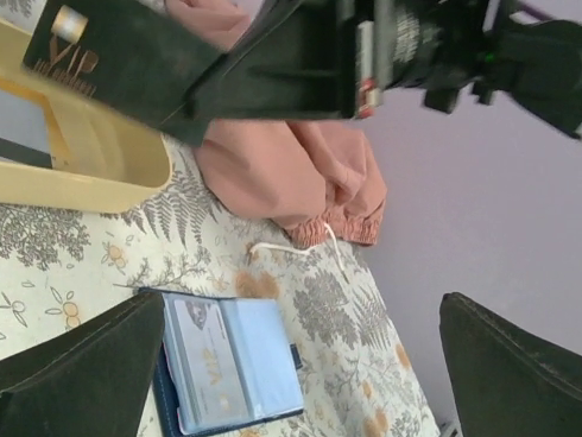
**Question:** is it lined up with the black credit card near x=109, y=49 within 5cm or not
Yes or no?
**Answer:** no

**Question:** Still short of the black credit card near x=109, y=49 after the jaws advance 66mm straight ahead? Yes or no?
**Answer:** yes

